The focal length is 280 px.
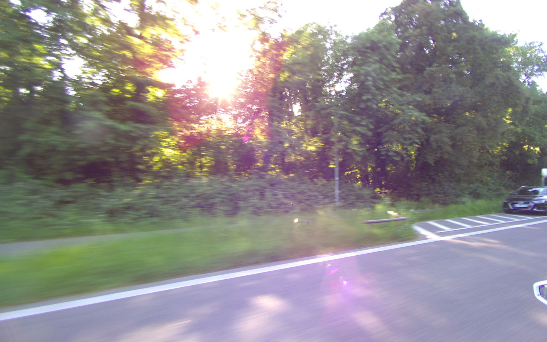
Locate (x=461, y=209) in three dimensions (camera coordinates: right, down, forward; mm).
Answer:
(9586, 1800, 14421)

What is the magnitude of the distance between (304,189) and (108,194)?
354 inches

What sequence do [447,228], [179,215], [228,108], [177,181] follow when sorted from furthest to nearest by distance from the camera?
[228,108] → [177,181] → [179,215] → [447,228]

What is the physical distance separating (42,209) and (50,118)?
12.2ft

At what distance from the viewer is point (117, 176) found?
11.6 metres

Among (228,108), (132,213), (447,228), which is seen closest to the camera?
(447,228)

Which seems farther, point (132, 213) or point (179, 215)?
point (179, 215)

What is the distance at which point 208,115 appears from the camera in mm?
18746

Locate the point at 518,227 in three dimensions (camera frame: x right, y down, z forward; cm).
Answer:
(797, 172, 921)

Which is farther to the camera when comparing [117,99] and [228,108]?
[228,108]

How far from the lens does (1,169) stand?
10.1m

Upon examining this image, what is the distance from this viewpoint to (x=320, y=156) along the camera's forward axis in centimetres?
1941

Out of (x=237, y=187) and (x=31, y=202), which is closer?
(x=31, y=202)

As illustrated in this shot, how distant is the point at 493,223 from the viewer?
33.0 feet

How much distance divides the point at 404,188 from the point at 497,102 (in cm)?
760

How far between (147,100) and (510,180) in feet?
111

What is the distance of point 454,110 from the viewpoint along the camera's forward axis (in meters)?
17.5

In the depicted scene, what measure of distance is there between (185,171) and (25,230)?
25.5ft

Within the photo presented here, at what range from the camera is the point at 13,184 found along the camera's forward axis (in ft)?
33.0

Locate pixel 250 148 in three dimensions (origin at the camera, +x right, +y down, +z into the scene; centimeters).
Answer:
(-151, -147, 1721)

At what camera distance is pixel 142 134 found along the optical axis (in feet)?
38.4

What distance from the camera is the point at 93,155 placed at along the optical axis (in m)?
10.8

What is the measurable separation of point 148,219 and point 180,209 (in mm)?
1468
